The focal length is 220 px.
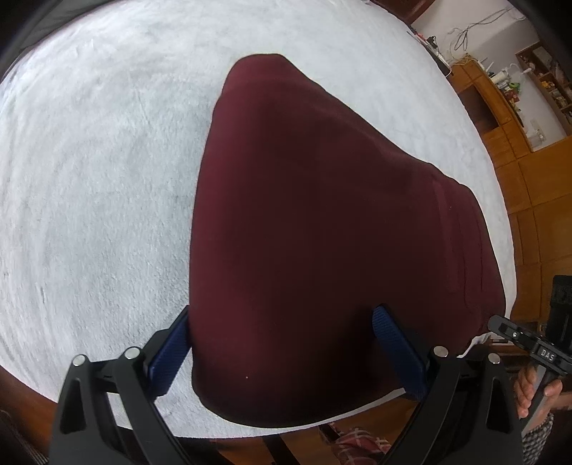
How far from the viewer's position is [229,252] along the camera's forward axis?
0.310 feet

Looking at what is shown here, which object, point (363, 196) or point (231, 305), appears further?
point (363, 196)

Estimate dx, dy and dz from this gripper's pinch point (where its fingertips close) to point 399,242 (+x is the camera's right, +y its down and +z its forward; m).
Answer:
(0.087, -0.037, 0.012)

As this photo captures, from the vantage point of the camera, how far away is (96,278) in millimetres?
104

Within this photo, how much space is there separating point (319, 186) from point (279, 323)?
0.256ft

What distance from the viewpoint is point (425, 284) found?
0.482 feet

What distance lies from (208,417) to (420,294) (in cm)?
19.4

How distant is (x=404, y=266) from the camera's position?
140 mm

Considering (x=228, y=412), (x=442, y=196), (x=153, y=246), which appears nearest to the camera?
(x=228, y=412)

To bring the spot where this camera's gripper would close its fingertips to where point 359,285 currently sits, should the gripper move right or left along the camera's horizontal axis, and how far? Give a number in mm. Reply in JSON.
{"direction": "right", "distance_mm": 47}

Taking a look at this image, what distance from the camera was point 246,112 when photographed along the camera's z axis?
0.107 metres

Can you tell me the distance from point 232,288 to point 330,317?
0.054m

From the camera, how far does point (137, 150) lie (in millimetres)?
126

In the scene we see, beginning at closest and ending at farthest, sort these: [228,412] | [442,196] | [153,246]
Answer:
[228,412] < [153,246] < [442,196]

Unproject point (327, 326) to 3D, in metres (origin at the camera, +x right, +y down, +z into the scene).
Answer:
(0.025, 0.043, 0.109)

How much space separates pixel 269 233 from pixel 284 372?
69mm

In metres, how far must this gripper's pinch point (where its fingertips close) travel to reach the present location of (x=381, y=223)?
0.086

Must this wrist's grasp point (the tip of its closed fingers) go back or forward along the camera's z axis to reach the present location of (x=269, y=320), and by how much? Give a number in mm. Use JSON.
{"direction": "back", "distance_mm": 35}

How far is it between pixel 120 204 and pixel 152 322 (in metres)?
0.081

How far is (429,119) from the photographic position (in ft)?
1.053

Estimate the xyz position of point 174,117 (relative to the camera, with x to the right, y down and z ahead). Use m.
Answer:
(-0.086, -0.104, 0.141)

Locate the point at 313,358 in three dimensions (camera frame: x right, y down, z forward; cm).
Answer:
(1.7, 5.9, 10.2)

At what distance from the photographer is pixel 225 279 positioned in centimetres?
9.3

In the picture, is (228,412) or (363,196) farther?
(363,196)

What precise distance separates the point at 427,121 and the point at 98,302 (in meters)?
0.543

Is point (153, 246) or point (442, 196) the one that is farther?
point (442, 196)

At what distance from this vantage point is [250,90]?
109 mm
